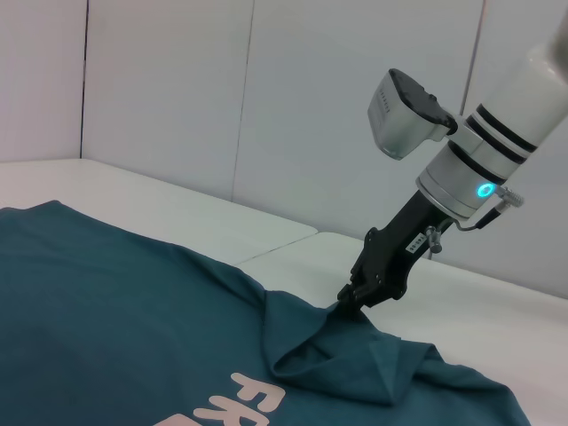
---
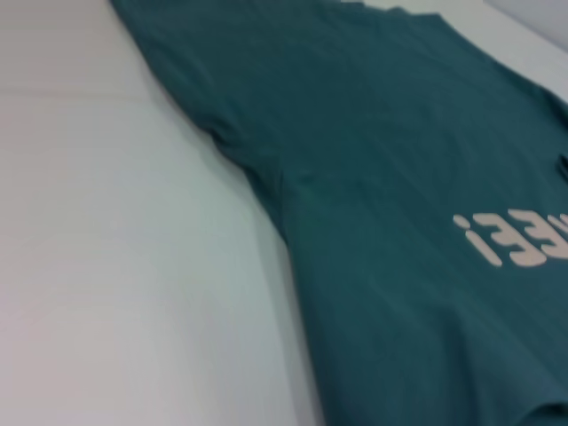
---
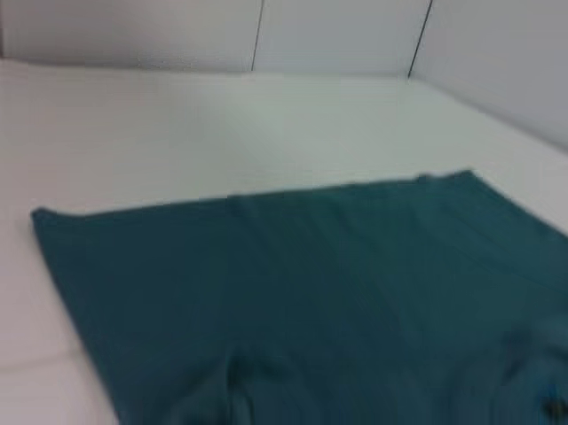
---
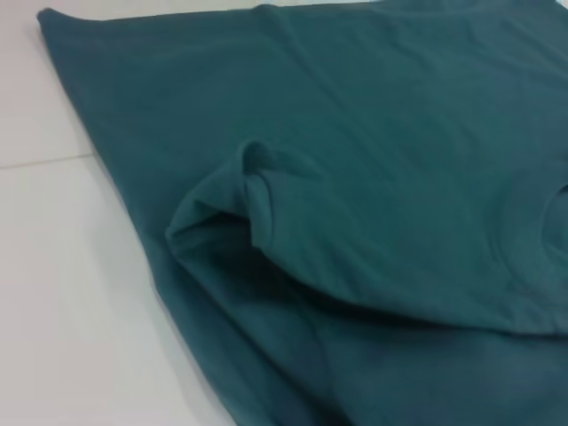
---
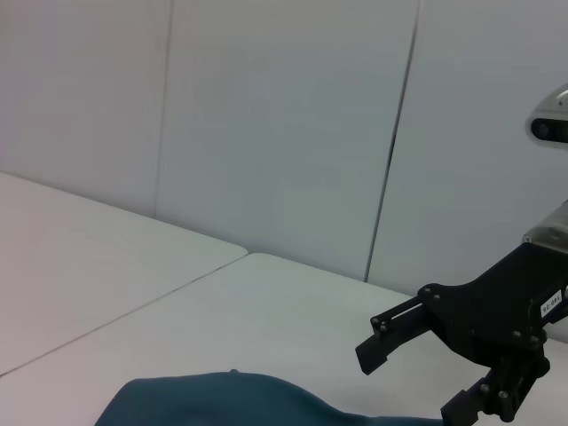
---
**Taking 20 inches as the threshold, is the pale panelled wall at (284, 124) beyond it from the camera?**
Yes

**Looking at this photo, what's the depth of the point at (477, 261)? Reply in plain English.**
Roughly 29.5 inches.

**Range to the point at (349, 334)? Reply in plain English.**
I'd estimate 24.6 inches.

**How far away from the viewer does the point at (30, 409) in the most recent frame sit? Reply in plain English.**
Around 15.9 inches.

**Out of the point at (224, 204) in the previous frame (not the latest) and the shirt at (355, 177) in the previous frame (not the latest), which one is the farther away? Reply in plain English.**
Farther: the shirt at (355, 177) in the previous frame (not the latest)

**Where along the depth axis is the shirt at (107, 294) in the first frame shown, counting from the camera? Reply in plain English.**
Its depth is about 21.7 inches.

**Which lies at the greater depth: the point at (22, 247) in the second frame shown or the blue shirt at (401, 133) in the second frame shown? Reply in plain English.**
The blue shirt at (401, 133) in the second frame shown is deeper.

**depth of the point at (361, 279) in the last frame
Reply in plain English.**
That's 32.1 inches.

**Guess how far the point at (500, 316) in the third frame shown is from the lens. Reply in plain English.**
That's 17.4 inches.

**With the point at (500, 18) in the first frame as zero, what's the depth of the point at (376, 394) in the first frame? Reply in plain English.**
My estimate is -13.1 inches.

